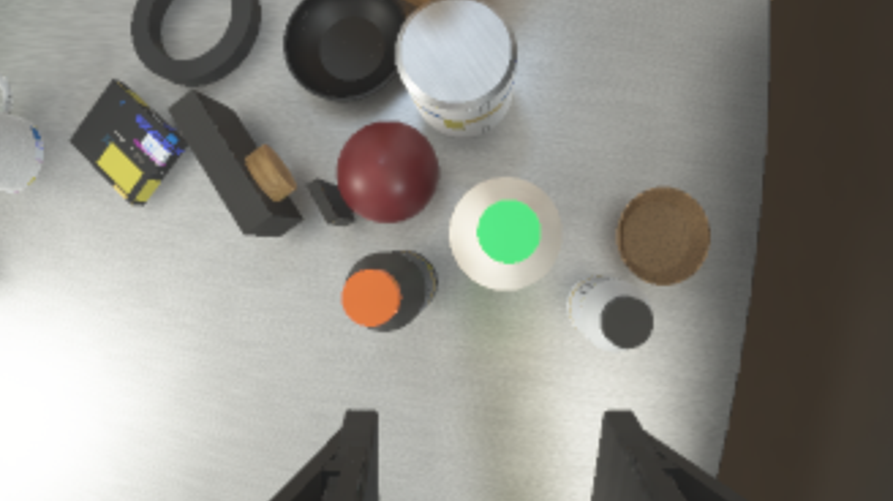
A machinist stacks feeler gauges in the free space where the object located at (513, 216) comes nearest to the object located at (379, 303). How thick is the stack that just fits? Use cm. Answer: Around 2.4 centimetres
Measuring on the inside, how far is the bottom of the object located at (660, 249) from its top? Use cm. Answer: Around 2.3 centimetres
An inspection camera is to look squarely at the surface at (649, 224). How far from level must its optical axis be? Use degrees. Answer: Around 89 deg
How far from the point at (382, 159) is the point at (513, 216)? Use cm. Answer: Around 14.5 centimetres
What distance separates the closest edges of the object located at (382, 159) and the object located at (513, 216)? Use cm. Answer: Around 2.5 centimetres
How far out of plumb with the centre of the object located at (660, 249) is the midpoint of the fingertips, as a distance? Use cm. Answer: Around 13.0 centimetres
